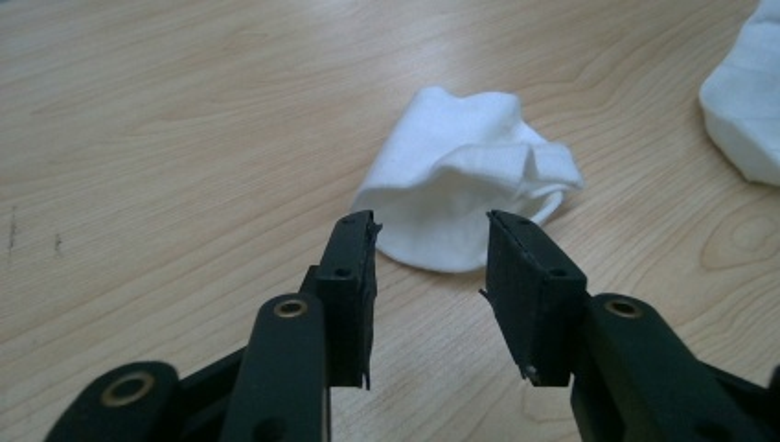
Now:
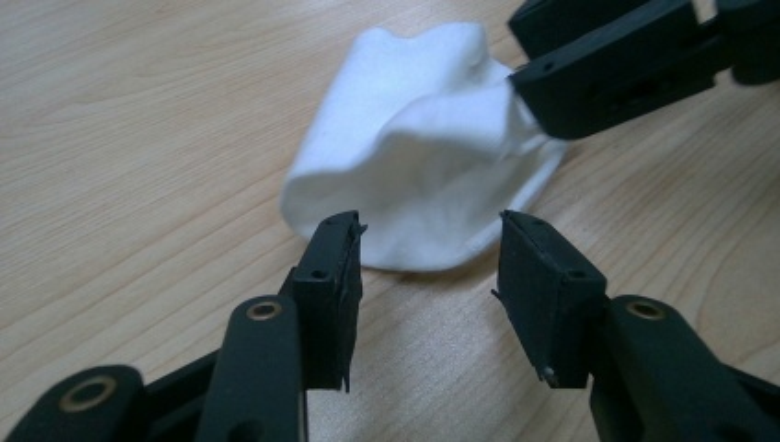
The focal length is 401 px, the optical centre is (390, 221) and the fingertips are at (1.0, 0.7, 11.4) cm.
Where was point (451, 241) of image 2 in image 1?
[464, 253]
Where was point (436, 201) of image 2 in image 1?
[459, 224]
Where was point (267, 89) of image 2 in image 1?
[315, 121]
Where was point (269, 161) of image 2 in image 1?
[317, 177]
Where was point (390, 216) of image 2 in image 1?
[426, 229]
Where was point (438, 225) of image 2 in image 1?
[458, 241]
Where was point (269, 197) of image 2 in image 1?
[317, 205]
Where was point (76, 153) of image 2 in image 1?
[163, 160]
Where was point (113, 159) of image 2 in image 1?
[193, 166]
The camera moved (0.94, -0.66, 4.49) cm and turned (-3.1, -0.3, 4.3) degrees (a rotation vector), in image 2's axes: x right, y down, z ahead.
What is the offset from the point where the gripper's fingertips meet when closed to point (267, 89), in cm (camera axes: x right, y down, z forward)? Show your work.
Same point in image 1: (315, 121)
Lens distortion: small
With the camera's turn undone = (315, 121) rotated by (3.1, 0.3, -4.3) degrees = (308, 104)
Disparity in x = 308 − 267 = 41 px
Pixels from centre = 308 − 390 = -82 px
Depth = (focal length × move right − pixels from centre × move ahead) / disparity = (401 × 0.94 − (-82) × 4.49) / 41 = (376.94 − (-368.18)) / 41 = 745.12 / 41 = 18.2 cm
Right of the camera = (x − centre x) × depth / focal length = (267 − 390) × 18.2 / 401 = -5.6 cm
Down from the camera = (y − centre y) × depth / focal length = (89 − 221) × 18.2 / 401 = -6.0 cm
From the fingertips = (right, down, depth) − fingertips = (-5.6, -6.0, 18.2) − (1.0, 0.7, 11.4) = (-6.6, -6.7, 6.8) cm
Between the fingers? no
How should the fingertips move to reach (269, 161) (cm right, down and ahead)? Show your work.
Same point in image 1: (317, 177)
Lens distortion: small
With the camera's turn undone = (317, 177) rotated by (3.1, 0.3, -4.3) degrees = (315, 161)
Disparity in x = 315 − 269 = 46 px
Pixels from centre = 315 − 390 = -75 px
Depth = (focal length × move right − pixels from centre × move ahead) / disparity = (401 × 0.94 − (-75) × 4.49) / 46 = (376.94 − (-336.75)) / 46 = 713.69 / 46 = 15.5 cm
Right of the camera = (x − centre x) × depth / focal length = (269 − 390) × 15.5 / 401 = -4.7 cm
Down from the camera = (y − centre y) × depth / focal length = (161 − 221) × 15.5 / 401 = -2.3 cm
From the fingertips = (right, down, depth) − fingertips = (-4.7, -2.3, 15.5) − (1.0, 0.7, 11.4) = (-5.7, -3.0, 4.1) cm
Between the fingers? no
